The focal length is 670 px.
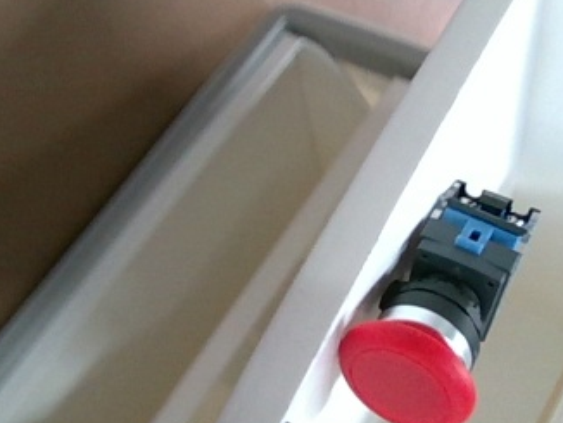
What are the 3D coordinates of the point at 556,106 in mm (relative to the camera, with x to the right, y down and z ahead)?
(107, -41, 260)

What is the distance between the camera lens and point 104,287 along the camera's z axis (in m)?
0.30

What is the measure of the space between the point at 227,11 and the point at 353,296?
0.697 ft

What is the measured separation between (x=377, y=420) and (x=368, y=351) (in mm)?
127

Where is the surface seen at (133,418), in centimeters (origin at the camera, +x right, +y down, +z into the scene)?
(-6.8, 9.5, 30.8)

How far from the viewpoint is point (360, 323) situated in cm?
17.4

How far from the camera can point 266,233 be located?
0.35 metres

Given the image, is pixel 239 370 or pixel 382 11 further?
pixel 382 11

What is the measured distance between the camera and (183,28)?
29.9 centimetres

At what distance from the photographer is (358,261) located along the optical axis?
14.5cm

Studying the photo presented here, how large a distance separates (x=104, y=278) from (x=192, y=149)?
73 millimetres

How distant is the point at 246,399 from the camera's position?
0.440ft

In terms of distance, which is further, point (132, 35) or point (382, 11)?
point (382, 11)

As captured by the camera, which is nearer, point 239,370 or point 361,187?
point 361,187

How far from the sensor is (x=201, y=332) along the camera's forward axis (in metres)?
0.33

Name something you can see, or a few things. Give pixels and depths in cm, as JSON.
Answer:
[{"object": "drawer wall", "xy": [285, 387], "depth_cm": 13.4}]

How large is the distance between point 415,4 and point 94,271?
1.138ft

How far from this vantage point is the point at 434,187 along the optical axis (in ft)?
0.65
